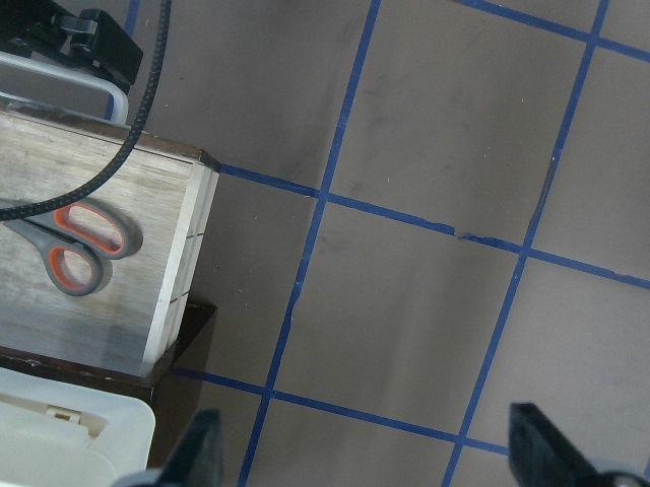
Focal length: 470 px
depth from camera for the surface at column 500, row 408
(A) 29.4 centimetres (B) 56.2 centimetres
(B)
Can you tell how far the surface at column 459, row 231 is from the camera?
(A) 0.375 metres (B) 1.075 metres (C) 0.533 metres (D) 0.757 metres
(C)
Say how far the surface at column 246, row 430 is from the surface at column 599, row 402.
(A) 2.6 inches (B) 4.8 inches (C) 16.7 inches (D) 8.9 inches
(C)
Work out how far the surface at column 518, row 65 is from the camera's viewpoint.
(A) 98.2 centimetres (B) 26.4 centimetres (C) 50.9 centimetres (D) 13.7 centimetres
(C)
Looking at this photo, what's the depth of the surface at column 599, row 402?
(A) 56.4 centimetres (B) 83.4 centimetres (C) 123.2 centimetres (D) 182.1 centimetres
(A)
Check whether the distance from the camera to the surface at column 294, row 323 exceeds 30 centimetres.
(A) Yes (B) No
(A)
